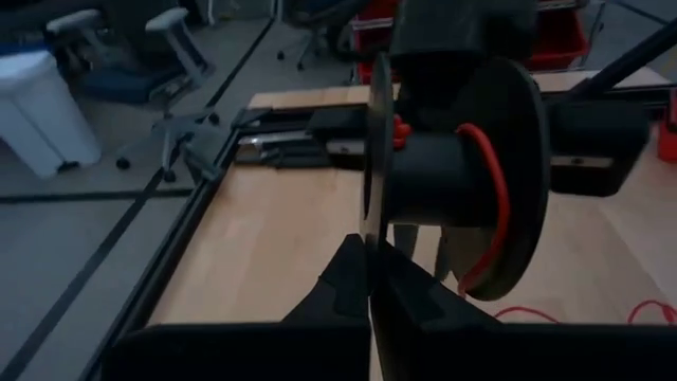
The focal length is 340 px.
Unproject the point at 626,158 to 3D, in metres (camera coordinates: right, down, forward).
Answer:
(0.140, -0.017, 0.165)

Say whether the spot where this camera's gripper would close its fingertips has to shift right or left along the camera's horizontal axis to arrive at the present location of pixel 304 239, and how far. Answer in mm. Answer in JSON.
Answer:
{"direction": "left", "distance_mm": 52}

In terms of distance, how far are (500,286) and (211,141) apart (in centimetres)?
218.8

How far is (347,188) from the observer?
453 millimetres

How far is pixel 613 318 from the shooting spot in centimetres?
28.6

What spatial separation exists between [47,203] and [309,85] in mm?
1784

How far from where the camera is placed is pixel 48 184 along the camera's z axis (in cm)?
196.3

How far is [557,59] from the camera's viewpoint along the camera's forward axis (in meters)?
1.630

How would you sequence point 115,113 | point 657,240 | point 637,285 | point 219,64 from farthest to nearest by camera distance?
point 219,64 > point 115,113 > point 657,240 > point 637,285

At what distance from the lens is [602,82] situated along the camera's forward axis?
465 millimetres

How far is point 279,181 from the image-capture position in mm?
482

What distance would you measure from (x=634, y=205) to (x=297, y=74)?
266.6 centimetres

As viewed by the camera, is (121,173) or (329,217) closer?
(329,217)

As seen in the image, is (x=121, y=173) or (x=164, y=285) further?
(x=121, y=173)

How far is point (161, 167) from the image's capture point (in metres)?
1.957

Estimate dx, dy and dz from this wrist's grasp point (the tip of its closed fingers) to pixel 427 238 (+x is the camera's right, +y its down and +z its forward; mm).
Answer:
(86, 31, 266)

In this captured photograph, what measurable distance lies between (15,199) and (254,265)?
228.0 cm

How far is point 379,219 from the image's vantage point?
90 millimetres

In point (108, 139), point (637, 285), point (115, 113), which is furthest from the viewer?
point (115, 113)

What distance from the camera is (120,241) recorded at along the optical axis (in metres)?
1.537

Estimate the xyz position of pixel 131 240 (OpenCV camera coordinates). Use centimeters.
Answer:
(-94.4, 21.4, 153.3)

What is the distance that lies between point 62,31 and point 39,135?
59.5 cm

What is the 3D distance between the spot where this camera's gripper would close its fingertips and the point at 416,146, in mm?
39

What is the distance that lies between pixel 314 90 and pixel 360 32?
1.208 meters

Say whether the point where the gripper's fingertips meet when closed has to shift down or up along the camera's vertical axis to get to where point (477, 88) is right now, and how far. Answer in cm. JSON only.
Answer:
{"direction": "up", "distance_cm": 5.7}

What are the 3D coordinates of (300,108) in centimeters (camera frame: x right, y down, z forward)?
(-7.0, -15.0, 60.4)

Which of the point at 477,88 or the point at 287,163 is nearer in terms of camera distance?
the point at 477,88
